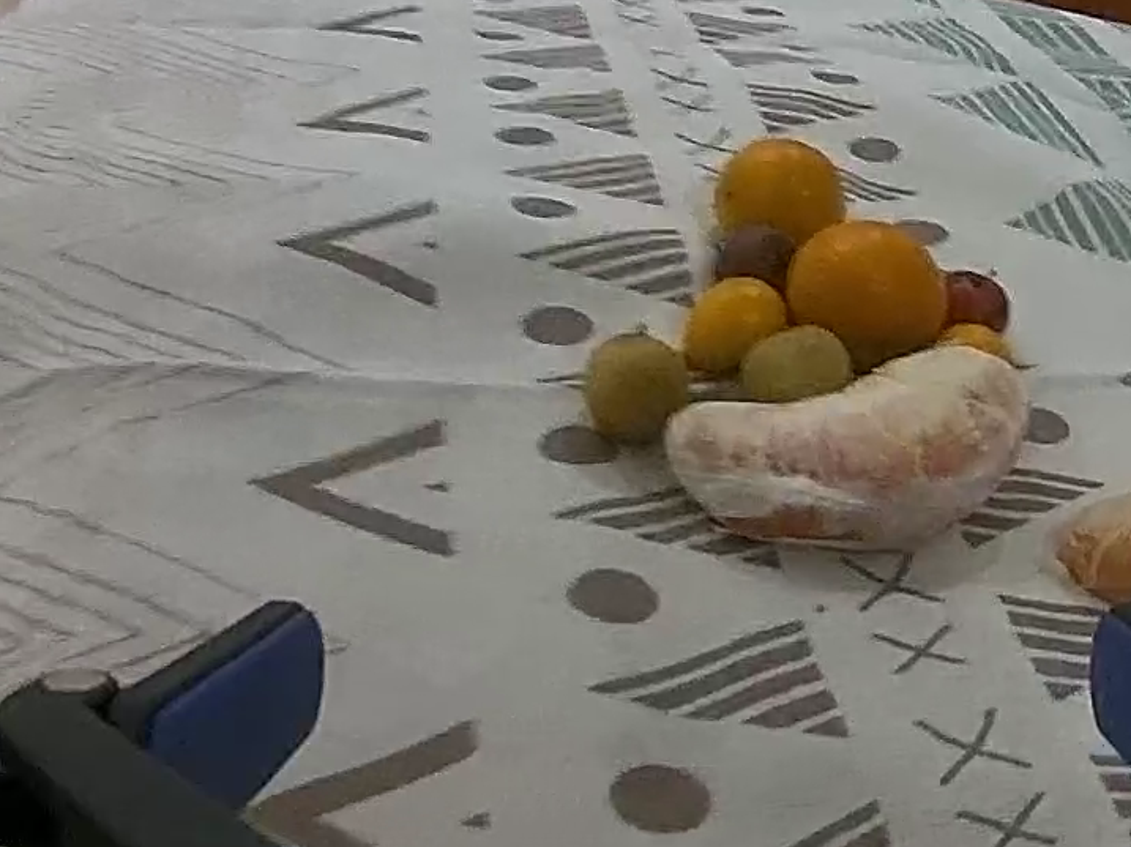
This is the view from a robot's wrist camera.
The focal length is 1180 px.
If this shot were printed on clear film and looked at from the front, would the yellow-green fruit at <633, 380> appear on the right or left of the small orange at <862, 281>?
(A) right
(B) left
B
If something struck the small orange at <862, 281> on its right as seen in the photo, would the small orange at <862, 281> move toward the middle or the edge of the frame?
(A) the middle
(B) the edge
A
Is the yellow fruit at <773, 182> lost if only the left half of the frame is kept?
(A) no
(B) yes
B
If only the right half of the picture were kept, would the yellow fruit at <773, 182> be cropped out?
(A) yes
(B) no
B
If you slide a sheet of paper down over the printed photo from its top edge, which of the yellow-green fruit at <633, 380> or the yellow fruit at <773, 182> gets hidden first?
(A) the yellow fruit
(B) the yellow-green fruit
A
